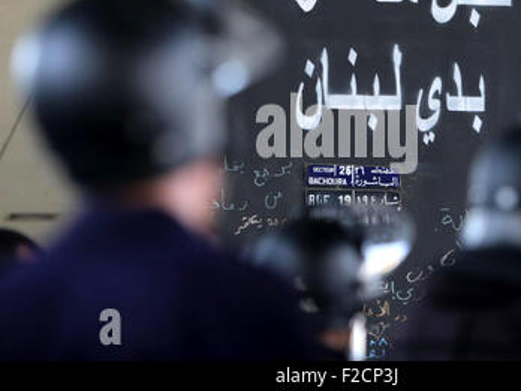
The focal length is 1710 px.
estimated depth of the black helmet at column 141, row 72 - 213 cm
